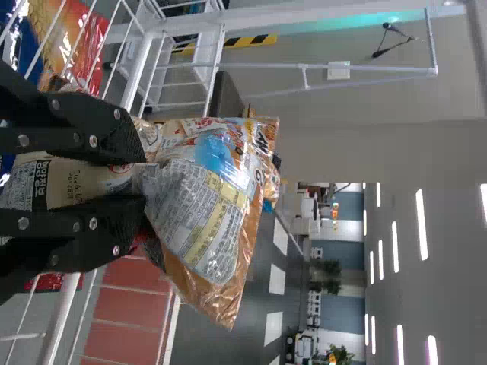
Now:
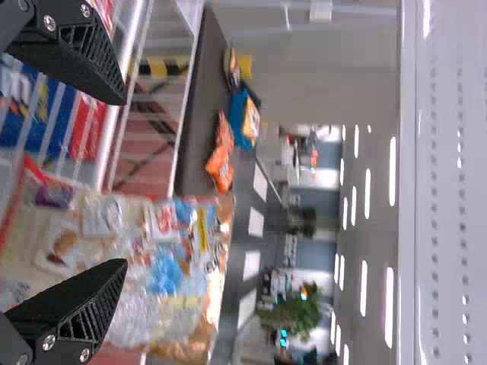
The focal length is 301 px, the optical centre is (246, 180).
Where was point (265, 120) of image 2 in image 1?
[284, 179]
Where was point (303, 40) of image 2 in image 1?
[321, 99]
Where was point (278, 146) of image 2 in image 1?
[298, 199]
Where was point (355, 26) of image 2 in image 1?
[375, 83]
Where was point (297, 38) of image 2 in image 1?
[314, 98]
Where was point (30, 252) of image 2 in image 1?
out of view
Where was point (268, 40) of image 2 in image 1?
[285, 100]
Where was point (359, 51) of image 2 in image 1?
[382, 107]
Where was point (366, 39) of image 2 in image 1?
[388, 96]
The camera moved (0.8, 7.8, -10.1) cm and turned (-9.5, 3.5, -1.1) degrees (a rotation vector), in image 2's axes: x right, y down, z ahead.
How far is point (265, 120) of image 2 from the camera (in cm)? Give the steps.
In image 1: (284, 179)
Lens distortion: small
Corrected for the turn = (284, 179) rotated by (9.5, -3.5, 1.1) degrees = (266, 129)
Disparity in y = 129 - 120 = 9 px, too small to triangulate
Depth by eye ≈ 223.2 cm
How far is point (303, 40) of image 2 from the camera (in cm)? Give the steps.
In image 1: (321, 99)
Lens distortion: small
Corrected for the turn = (321, 99) rotated by (9.5, -3.5, 1.1) degrees = (308, 45)
Disparity in x = 308 - 303 = 5 px, too small to triangulate
Depth by eye ≈ 159.7 cm
